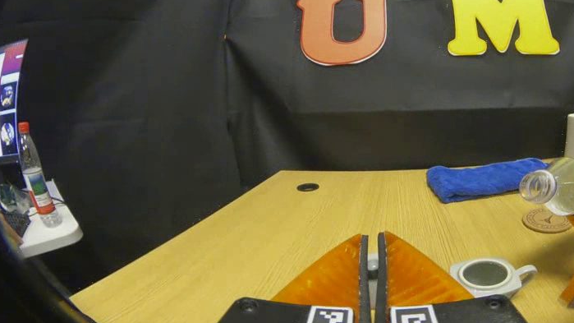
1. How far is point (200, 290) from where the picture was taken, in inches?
10.8 inches
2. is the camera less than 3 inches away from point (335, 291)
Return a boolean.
false
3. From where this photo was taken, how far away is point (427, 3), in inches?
20.5 inches
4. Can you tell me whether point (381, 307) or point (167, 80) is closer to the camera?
point (381, 307)
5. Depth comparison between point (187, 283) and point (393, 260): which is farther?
point (187, 283)
